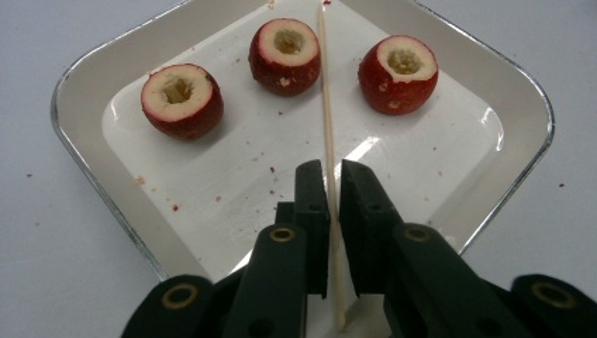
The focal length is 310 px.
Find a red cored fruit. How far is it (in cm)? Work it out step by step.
Position in the image: (399, 69)
Endpoints: (369, 104), (426, 46)
Size in the image = √((426 - 369)² + (104 - 46)²) = 81 px
Physical size ≈ 3.2 cm
Depth = focal length · physical size / size in the image = 310 · 3.2 / 81 = 12.2 cm
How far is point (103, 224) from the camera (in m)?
0.112
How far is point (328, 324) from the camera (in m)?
0.097
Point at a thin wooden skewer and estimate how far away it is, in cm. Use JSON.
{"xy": [341, 299], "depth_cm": 10.0}
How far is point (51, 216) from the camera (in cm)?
11.3
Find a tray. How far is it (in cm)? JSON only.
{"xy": [192, 193], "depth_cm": 11.5}
